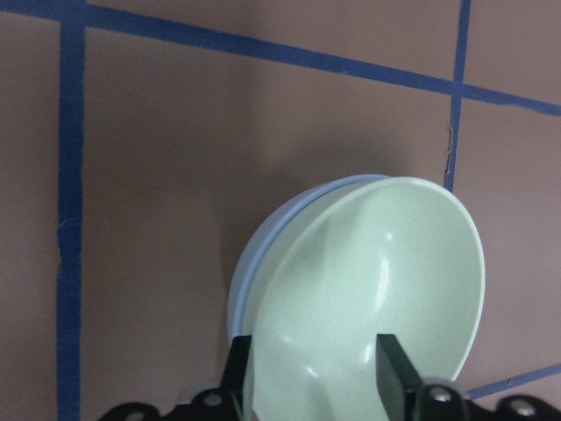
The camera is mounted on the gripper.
In this camera frame, is the green bowl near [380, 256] above or below where the gripper is pointing, i.e. should it move up or down? Answer in a sentence. Answer: Head up to aim at the green bowl.
How far does the TCP still need to travel forward to reach the level of the green bowl? No need to be exact. Tell me briefly. Answer: Around 9 centimetres to go.
Does the green bowl lie left or right of the jaws? Answer in a sentence. Answer: That's right.
